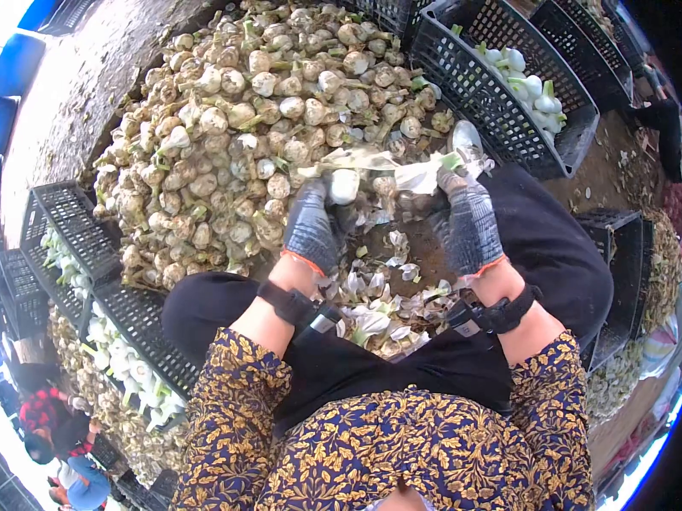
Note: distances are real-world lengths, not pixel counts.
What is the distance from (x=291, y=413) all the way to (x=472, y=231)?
1.191 ft

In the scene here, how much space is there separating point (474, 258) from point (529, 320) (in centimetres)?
9.6

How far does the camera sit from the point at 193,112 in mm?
430

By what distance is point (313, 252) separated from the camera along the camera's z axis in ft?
0.94

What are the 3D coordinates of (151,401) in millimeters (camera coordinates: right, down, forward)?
(-533, 432, 523)

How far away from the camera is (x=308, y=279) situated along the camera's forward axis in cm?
29.2

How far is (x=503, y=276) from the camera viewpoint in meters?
0.22

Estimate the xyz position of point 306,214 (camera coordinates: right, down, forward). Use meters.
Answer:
(-0.038, -0.045, 0.282)

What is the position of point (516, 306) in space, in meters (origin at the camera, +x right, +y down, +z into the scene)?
(0.184, 0.051, 0.223)

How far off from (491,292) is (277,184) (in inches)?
17.57

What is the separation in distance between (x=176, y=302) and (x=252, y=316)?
0.369ft

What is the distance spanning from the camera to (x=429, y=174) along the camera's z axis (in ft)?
0.83

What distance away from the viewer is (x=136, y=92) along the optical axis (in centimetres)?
51.7

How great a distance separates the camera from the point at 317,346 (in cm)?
37.7

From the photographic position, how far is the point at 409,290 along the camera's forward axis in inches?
25.73

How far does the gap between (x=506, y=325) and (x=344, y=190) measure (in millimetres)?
242

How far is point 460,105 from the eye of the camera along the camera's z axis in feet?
1.73

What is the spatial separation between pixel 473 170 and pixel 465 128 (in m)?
0.12
